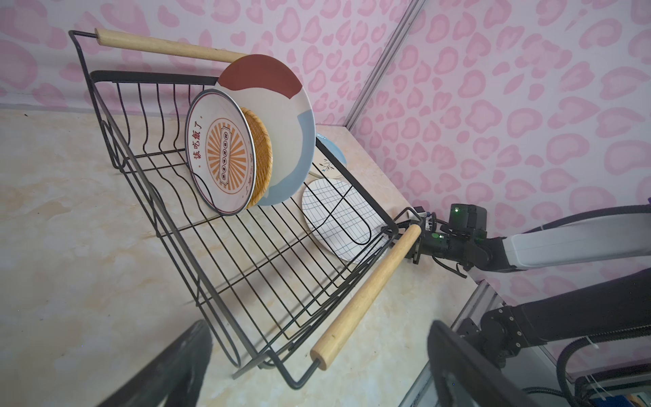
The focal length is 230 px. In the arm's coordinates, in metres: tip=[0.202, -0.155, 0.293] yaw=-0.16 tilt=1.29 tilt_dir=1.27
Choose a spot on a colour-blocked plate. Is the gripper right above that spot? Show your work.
Colour-blocked plate: pixel (281, 105)
Where the gripper would land: below the image
Offset right in the image ~ -0.022 m
Offset up in the image ~ 0.363 m
Image right, in the arm's axes = (cos(yaw), sin(yaw)) = (cos(-0.16), sin(-0.16)) = (0.987, -0.159)
Image up, in the arm's axes = (-sin(yaw), cos(yaw)) = (0.159, 0.987)
Move = offset right * image right + offset up * image up = -0.022 * (0.987, -0.159) + 0.363 * (0.159, 0.987) = (0.036, 0.362) m
Goal = tip + move = (0.202, -0.155) + (0.036, 0.362) = (0.238, 0.207) m
Length of the move = sqrt(0.036**2 + 0.362**2) = 0.364 m
Lined up (within 0.02 m)? 0.364 >= 0.02, so no
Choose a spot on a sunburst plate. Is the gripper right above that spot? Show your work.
Sunburst plate: pixel (222, 151)
Where the gripper would land: below the image
Offset right in the image ~ -0.094 m
Offset up in the image ~ 0.323 m
Image right, in the arm's axes = (cos(yaw), sin(yaw)) = (cos(-0.16), sin(-0.16)) = (0.987, -0.159)
Image up, in the arm's axes = (-sin(yaw), cos(yaw)) = (0.159, 0.987)
Move = offset right * image right + offset up * image up = -0.094 * (0.987, -0.159) + 0.323 * (0.159, 0.987) = (-0.041, 0.334) m
Goal = tip + move = (0.202, -0.155) + (-0.041, 0.334) = (0.161, 0.179) m
Length of the move = sqrt((-0.041)**2 + 0.334**2) = 0.337 m
Lined up (within 0.02 m)? 0.337 >= 0.02, so no
